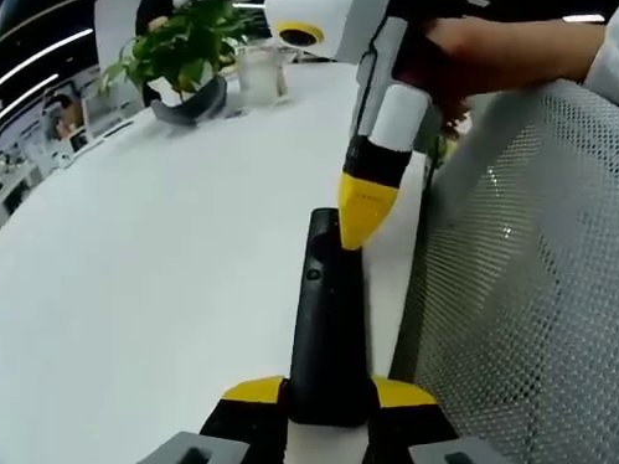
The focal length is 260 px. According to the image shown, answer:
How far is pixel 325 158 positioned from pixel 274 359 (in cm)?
23.9

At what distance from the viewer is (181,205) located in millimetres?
265

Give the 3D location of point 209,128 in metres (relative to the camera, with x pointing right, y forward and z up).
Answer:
(-0.198, 0.459, 0.203)

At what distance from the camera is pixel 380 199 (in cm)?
11.8

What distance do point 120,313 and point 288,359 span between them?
0.146 m

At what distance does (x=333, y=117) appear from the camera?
0.430 meters

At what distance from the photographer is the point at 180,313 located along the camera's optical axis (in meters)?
0.165

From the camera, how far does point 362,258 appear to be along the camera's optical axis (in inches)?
7.31

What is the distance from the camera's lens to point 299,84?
693 mm

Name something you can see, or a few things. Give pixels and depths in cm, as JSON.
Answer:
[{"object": "black remote", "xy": [328, 325], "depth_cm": 13.2}, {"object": "worktop", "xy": [132, 300], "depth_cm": 17.6}]

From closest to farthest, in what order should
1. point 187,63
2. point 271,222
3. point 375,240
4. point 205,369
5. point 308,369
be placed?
1. point 308,369
2. point 205,369
3. point 375,240
4. point 271,222
5. point 187,63

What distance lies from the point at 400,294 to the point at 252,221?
0.140 m

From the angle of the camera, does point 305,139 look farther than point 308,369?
Yes

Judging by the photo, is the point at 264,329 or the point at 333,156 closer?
the point at 264,329

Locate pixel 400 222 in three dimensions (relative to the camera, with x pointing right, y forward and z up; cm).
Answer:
(7.6, 21.2, 0.8)

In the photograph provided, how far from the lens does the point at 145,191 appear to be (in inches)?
12.00

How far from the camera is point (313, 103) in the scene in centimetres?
50.7

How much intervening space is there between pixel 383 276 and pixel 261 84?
0.502 meters
